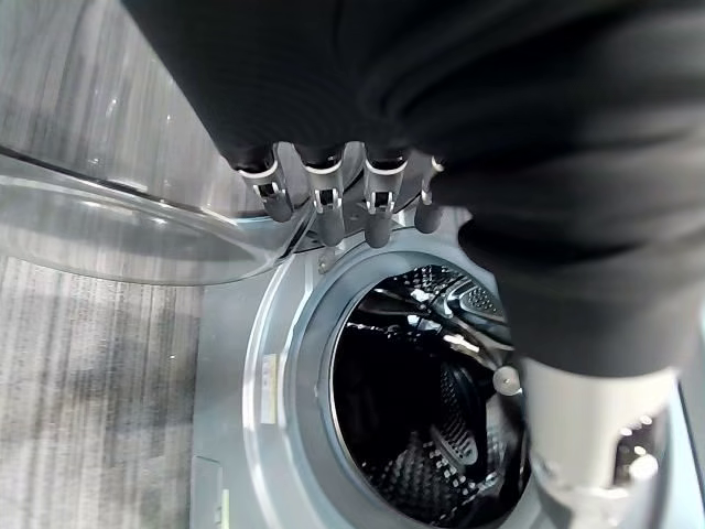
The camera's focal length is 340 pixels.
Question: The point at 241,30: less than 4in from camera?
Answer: Yes

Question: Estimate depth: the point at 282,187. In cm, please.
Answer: Around 15.7cm

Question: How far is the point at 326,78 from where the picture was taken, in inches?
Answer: Around 2.9in

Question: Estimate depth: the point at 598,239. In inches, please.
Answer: Around 2.5in

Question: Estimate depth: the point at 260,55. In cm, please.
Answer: Around 7.0cm

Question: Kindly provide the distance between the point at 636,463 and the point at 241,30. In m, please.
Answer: Around 0.127m

